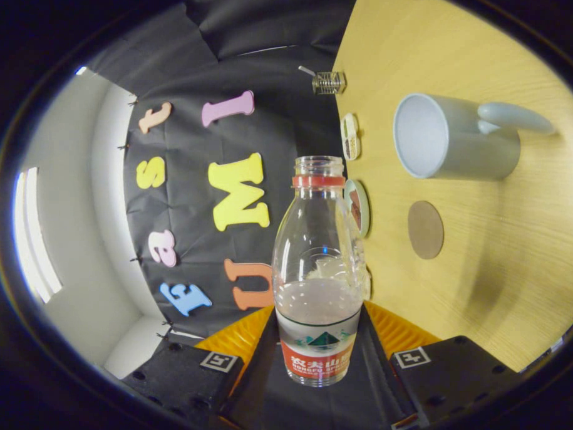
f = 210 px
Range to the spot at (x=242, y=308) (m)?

1.000 metres

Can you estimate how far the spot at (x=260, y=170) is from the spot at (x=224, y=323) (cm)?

102.1 centimetres

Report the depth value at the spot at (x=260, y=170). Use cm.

89.5 centimetres

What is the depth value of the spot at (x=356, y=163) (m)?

0.617 metres

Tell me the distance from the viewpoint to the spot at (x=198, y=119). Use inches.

36.1 inches

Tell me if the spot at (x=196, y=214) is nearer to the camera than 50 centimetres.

No

